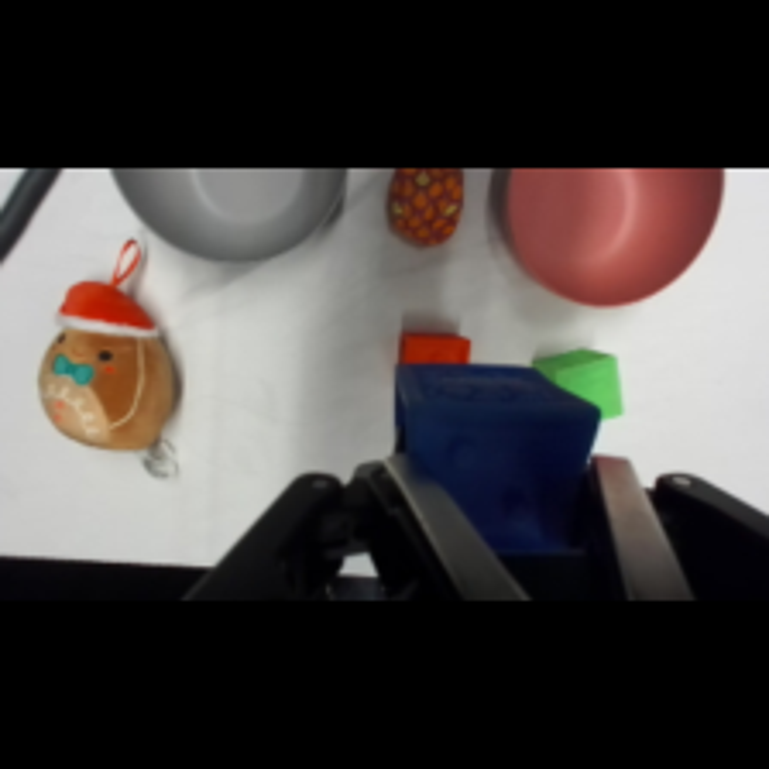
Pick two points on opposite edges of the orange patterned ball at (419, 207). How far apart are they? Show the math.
Real span ≈ 5.9 cm
Edge pixels: (389, 207), (461, 207)
Apparent span = 461 − 389 = 72 px
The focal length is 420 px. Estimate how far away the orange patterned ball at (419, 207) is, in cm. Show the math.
Distance from the camera = focal length × real span ÷ apparent span = 420 × 5.9 ÷ 72 = 34.4 cm
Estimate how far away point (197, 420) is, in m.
0.40
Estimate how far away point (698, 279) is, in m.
0.40
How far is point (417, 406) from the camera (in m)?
0.11
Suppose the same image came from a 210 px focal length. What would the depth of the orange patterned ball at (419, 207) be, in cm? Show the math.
Distance from the camera = focal length × real span ÷ apparent span = 210 × 5.9 ÷ 72 = 17.2 cm
